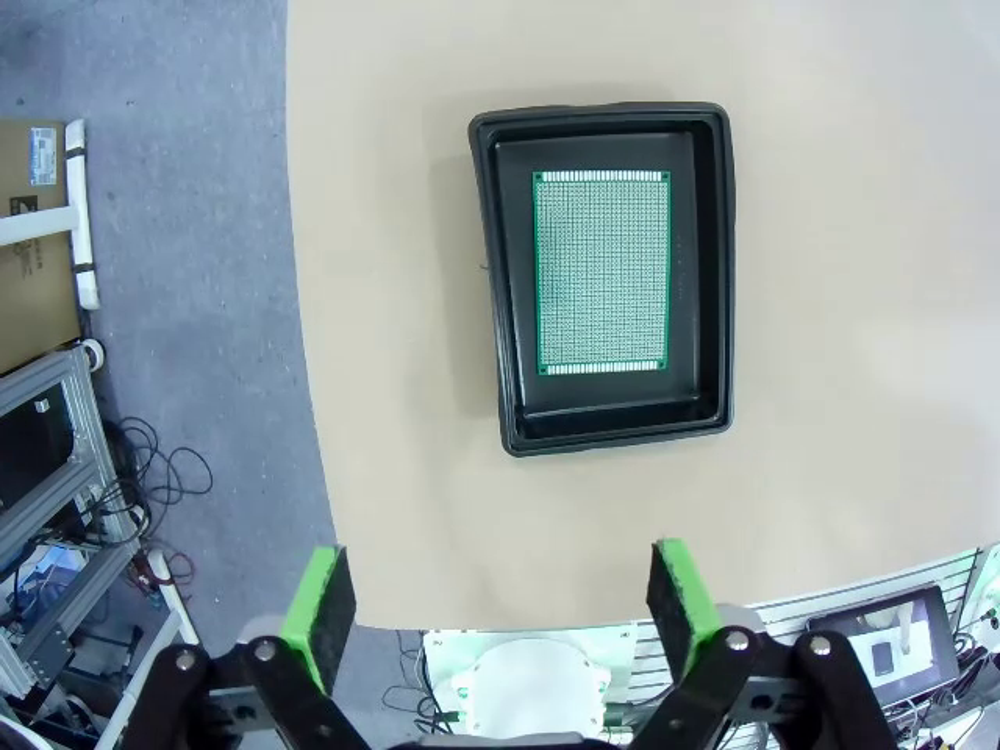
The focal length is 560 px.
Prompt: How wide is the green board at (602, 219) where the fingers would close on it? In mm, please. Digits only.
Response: 79

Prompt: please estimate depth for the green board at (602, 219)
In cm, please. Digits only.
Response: 30.6

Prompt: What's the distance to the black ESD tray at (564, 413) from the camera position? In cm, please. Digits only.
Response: 34.3

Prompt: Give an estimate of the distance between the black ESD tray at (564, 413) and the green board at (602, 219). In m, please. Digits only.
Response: 0.118

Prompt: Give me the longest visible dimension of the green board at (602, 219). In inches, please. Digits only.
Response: 4.7

